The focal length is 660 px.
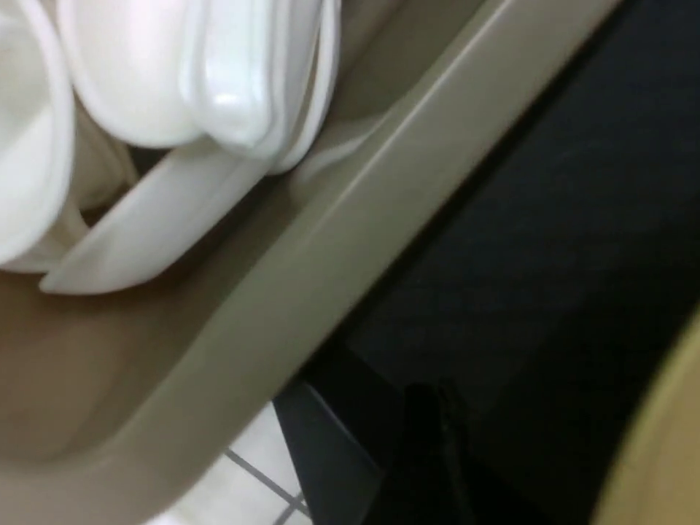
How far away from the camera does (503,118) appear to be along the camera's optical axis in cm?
9.5

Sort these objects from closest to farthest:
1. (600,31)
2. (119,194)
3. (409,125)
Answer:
(409,125) → (119,194) → (600,31)

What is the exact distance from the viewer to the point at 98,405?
11.4cm

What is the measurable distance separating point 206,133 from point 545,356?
0.406 ft

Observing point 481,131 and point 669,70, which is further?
point 669,70

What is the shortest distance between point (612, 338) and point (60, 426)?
0.148 meters

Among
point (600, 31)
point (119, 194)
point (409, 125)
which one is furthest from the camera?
point (600, 31)

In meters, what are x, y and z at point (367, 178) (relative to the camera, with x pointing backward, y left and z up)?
(-0.096, -0.003, 0.012)

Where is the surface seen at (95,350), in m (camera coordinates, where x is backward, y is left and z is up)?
(-0.126, 0.049, -0.017)

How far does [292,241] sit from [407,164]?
0.067ft

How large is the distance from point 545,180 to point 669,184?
3.4 centimetres

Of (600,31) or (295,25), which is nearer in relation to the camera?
(295,25)

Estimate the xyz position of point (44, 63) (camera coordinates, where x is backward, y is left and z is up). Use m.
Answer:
(-0.109, 0.050, 0.033)

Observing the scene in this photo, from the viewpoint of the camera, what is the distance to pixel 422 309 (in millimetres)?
189

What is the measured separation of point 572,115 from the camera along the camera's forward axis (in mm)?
185

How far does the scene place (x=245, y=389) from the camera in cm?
9.9

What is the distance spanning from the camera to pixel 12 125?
0.110 meters

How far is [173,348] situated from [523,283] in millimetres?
113

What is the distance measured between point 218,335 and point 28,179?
0.138 feet

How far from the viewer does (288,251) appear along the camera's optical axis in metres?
0.097

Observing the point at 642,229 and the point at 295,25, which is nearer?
the point at 295,25

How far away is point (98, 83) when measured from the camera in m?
0.109

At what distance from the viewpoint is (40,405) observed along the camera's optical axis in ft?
0.368
